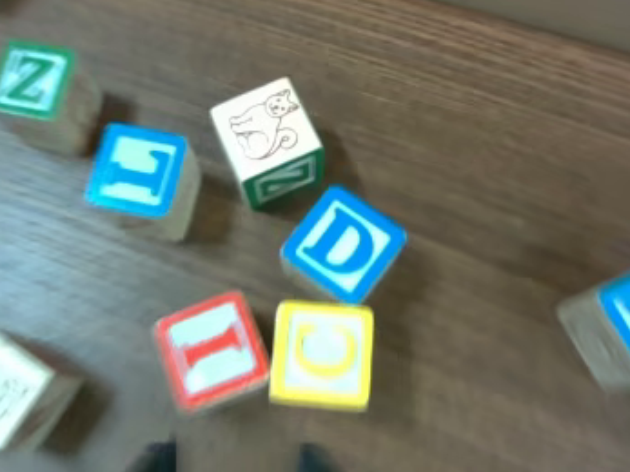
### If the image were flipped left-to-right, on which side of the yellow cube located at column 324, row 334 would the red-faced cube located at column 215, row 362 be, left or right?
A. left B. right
B

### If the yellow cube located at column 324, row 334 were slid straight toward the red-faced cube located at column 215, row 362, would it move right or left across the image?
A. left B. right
A

